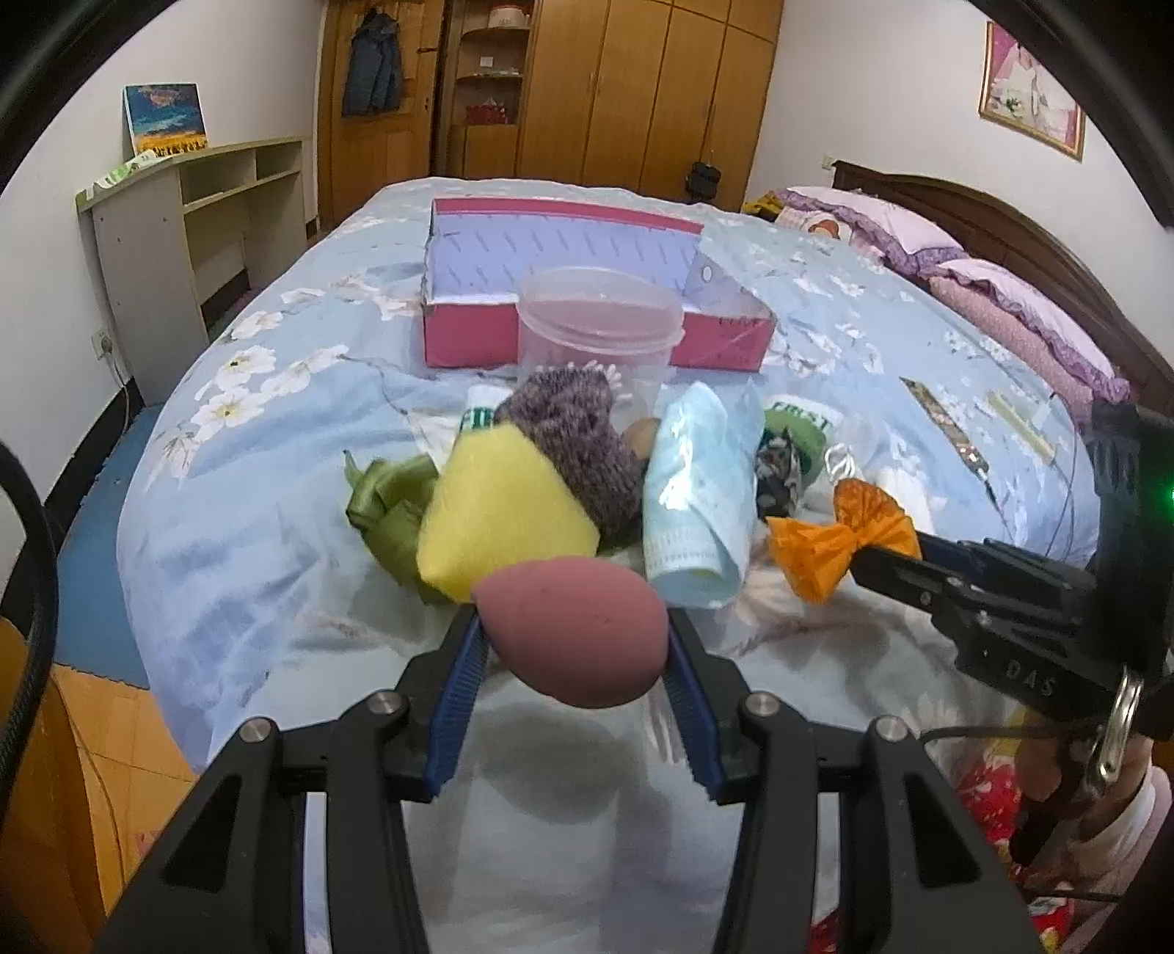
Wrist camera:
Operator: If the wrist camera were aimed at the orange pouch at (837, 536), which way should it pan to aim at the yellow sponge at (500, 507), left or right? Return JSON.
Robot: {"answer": "left"}
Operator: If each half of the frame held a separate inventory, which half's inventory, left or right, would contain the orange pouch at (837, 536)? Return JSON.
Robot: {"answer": "right"}
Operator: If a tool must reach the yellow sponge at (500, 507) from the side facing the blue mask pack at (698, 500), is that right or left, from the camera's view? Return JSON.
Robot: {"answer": "right"}
